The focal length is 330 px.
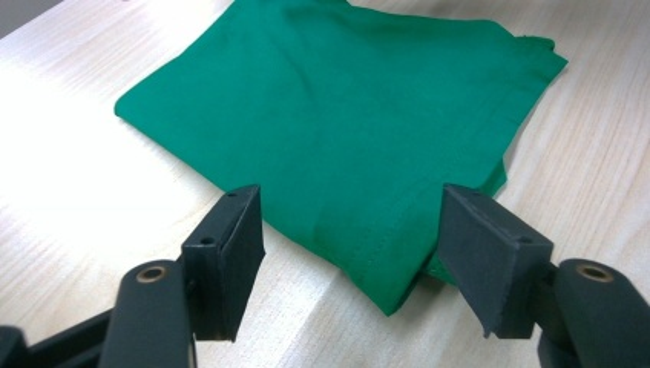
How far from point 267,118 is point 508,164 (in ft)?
0.433

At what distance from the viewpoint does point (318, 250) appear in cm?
14.9

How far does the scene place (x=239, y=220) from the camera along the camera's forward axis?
0.082 metres

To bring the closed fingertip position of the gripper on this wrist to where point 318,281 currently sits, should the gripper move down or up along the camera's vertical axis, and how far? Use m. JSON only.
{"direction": "down", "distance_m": 0.034}

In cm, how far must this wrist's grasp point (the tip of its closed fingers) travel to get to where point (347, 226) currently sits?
3.6

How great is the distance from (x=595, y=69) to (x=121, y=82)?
1.036 ft

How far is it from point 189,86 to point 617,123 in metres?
0.248

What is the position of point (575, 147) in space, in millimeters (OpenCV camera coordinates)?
(119, -17, 156)

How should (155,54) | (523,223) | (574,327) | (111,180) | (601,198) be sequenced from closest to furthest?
(574,327) → (523,223) → (601,198) → (111,180) → (155,54)

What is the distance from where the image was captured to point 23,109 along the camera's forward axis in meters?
0.260

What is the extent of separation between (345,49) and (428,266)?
153 millimetres

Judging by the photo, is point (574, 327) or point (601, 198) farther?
point (601, 198)

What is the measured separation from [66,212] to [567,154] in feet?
0.883

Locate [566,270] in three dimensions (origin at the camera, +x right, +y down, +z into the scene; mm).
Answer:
(47, 17, 63)

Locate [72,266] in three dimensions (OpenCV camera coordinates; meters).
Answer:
(-0.130, 0.042, 0.171)

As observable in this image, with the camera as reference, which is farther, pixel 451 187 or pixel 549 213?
pixel 549 213

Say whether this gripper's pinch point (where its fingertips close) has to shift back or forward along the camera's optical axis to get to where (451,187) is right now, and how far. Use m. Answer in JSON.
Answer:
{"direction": "back", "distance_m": 0.019}

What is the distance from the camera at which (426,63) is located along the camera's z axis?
20.0cm

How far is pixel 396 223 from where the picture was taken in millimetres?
141

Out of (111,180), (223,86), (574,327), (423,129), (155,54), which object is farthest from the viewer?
(155,54)

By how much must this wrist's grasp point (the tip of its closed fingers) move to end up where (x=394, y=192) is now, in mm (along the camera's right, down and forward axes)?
(23, -4, 43)

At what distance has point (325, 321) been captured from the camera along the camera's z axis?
0.439ft

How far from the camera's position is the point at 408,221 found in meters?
0.139

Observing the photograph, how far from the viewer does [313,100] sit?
0.654 feet

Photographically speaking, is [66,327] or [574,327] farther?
[66,327]

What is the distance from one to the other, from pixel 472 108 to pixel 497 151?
0.099 feet

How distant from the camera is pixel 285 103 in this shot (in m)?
0.203
